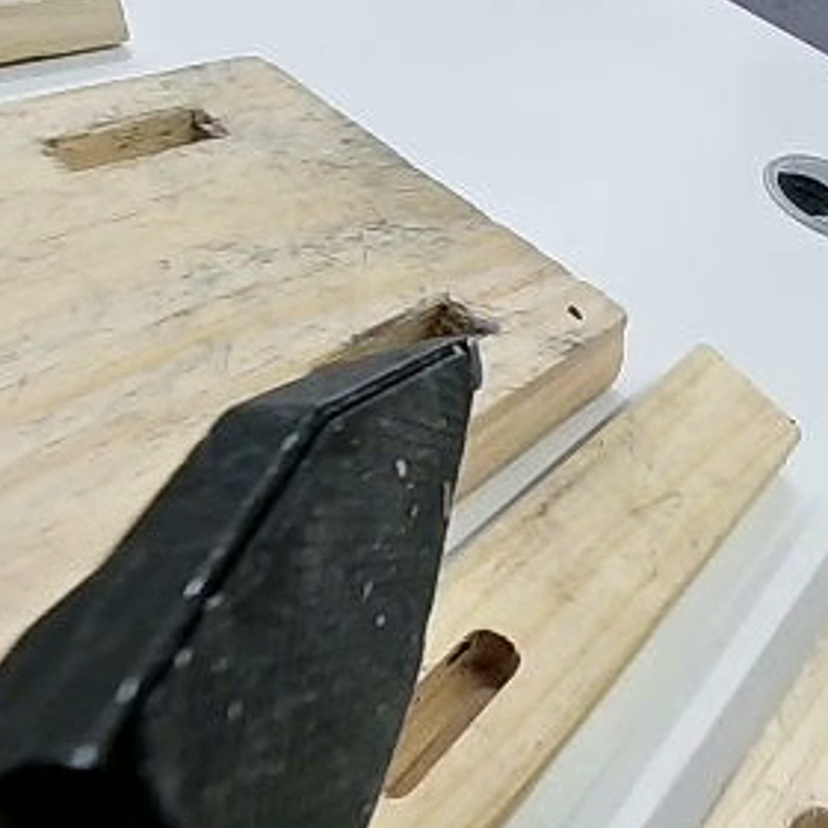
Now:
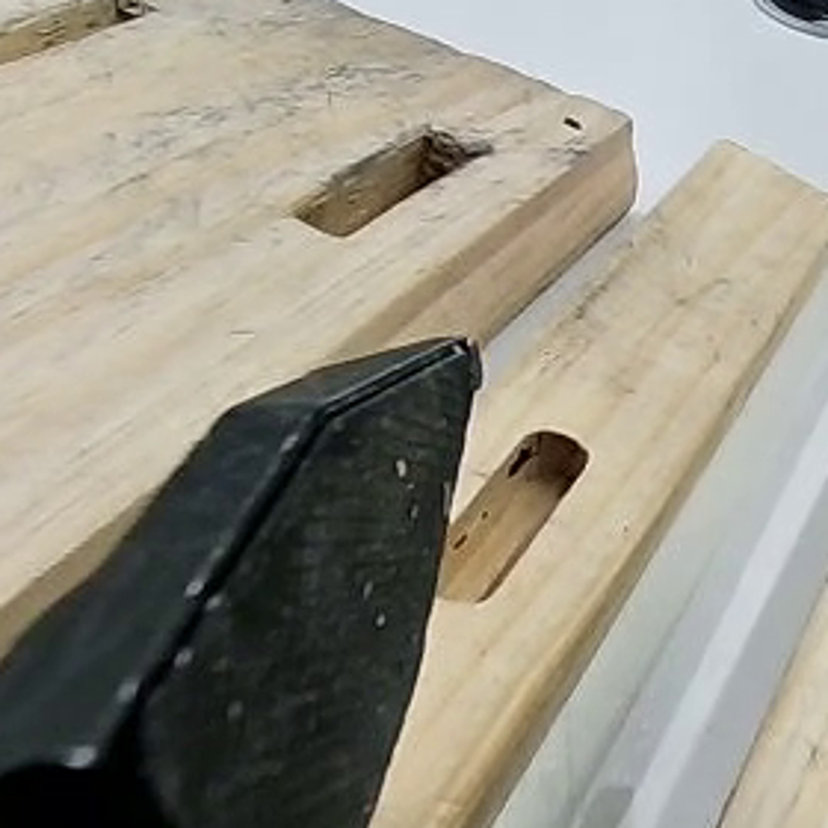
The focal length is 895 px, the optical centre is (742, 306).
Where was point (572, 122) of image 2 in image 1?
[575, 311]
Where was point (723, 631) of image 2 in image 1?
out of view
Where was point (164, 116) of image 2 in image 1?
[215, 251]
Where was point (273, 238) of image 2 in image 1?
hidden
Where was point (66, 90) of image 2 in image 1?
[133, 209]
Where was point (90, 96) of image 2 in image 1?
[153, 218]
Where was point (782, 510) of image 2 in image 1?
[682, 725]
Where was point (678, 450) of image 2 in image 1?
[600, 666]
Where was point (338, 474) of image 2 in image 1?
on the gripper
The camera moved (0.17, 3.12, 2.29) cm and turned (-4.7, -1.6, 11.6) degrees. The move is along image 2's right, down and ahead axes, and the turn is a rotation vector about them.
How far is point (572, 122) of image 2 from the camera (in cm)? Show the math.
In image 1: (575, 311)
Lens distortion: small
Corrected for the turn = (575, 311) rotated by (4.7, 1.6, -11.6) degrees = (597, 269)
Disparity in y = 269 - 122 = 147 px
Pixels from centre = 269 - 306 = -37 px
Depth = (focal length · move down - pixels from centre · move ahead) / disparity = (895 · 3.12 - (-37) · 2.29) / 147 = (2792.4 - (-84.73)) / 147 = 2877.13 / 147 = 19.6 cm
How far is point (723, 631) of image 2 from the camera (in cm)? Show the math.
In image 1: out of view, so can't triangulate
Depth by eye ≈ 14.0 cm
